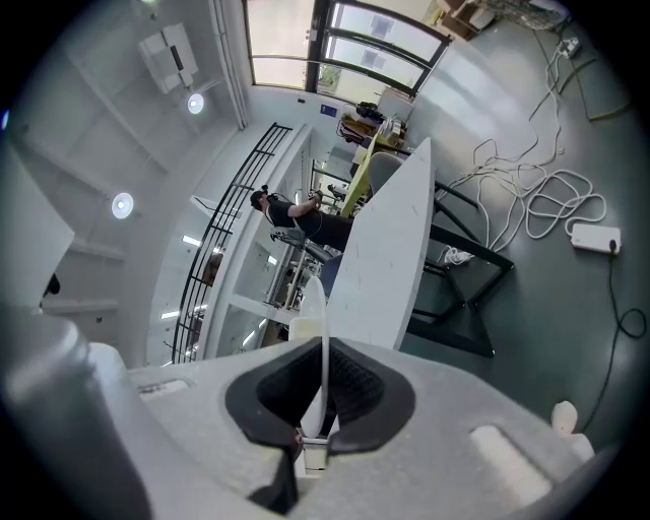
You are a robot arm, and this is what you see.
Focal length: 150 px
what's the real distance the spot at pixel (217,187) to the spot at pixel (348,131)
Answer:
3.71 m
From the camera, how far is the spot at pixel (213,148)?
Answer:
3.42 m
Which of these two is further from the camera: the spot at pixel (217,187), the spot at pixel (452,272)?
Answer:
The spot at pixel (217,187)
The spot at pixel (241,289) further away than the spot at pixel (235,281)?
Answer:
Yes
What's the depth to the spot at pixel (348,131)?
Answer:
3.18 m
